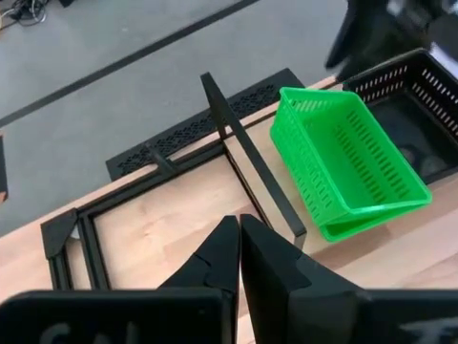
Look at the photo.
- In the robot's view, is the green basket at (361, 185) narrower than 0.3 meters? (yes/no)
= yes
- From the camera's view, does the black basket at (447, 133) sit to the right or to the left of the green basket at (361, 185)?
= right
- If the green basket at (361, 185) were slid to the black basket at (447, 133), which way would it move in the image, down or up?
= up
